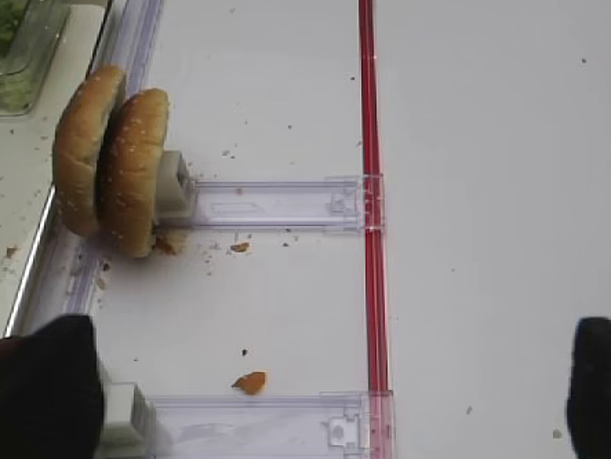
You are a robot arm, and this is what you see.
The camera's distance to the spot at (x=548, y=214) comes out to 398 mm.
Between the spot at (x=262, y=349) and the spot at (x=83, y=350), the nearer to the camera turns out to be the spot at (x=83, y=350).
Along the camera's viewing axis, the spot at (x=13, y=181) is 428 mm out.
The distance between the lens and the spot at (x=333, y=119) is 446 mm.
Seen from the camera, the spot at (x=21, y=334) lies at a depth of 371 mm.
From the lens, the spot at (x=222, y=345) is about 363 mm away.
